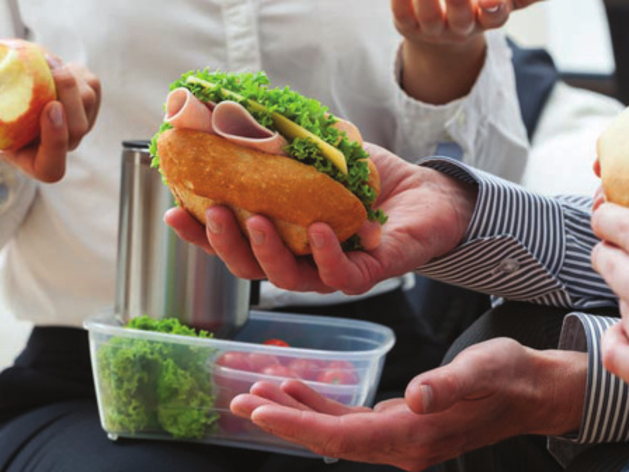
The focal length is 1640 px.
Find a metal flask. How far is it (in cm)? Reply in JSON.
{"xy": [169, 259], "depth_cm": 111.9}
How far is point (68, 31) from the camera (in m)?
1.22
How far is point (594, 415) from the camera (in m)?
0.95
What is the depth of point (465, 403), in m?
0.94
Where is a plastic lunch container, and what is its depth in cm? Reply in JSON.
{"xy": [225, 372], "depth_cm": 108.1}
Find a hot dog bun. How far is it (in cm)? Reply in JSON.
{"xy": [256, 187], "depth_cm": 95.4}
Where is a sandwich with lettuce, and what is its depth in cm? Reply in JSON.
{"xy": [266, 158], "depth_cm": 95.1}
